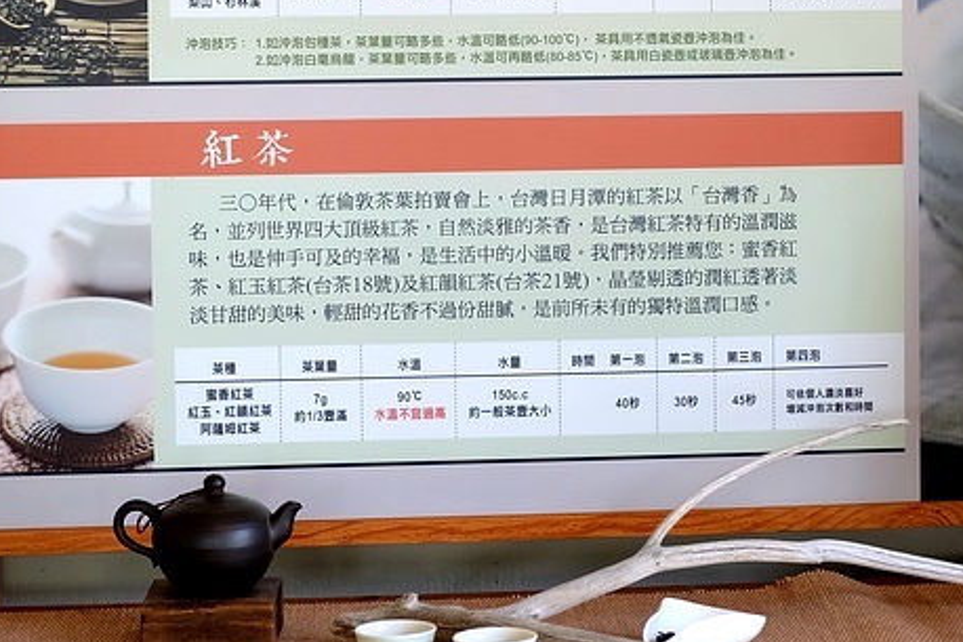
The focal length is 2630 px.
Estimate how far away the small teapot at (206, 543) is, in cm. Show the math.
Edge pixels: (112, 529), (294, 529)
Actual span ≈ 14.6 cm
Span in the image = 294 - 112 = 182 px
Distance = focal length · actual span / span in the image = 2630 · 14.6 / 182 = 211.0 cm
